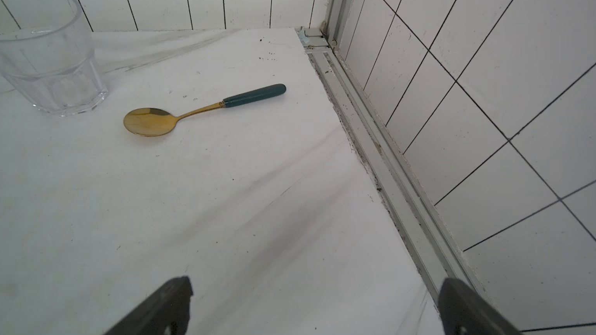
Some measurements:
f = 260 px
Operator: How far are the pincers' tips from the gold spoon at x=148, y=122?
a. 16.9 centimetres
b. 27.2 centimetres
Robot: b
